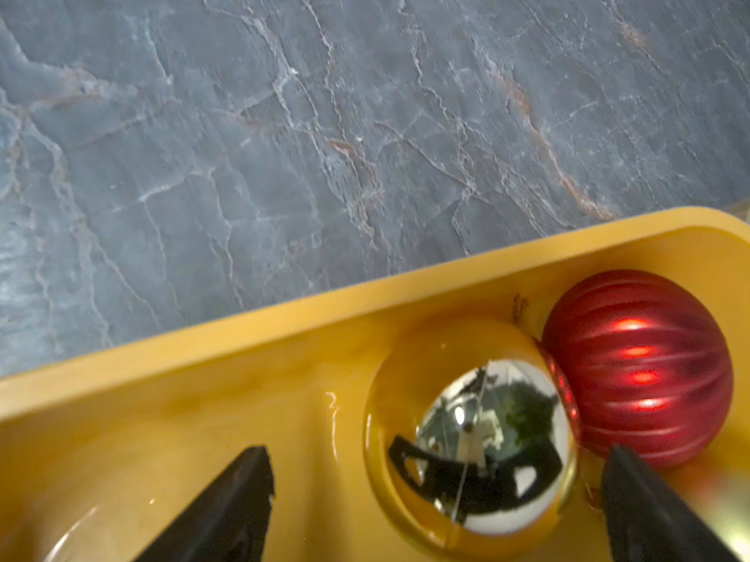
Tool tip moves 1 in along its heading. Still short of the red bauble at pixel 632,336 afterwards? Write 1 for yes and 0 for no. 1
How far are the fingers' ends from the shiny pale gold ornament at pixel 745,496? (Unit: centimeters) 9.7 cm away.
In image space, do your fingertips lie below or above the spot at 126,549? The fingertips appear above the spot at 126,549 in the 2D image.
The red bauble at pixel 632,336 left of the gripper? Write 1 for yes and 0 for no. 0
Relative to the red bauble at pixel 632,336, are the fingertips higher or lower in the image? In the image, the fingertips appear lower than the red bauble at pixel 632,336.
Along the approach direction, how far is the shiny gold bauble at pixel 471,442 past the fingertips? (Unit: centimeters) 0.7 cm ahead.
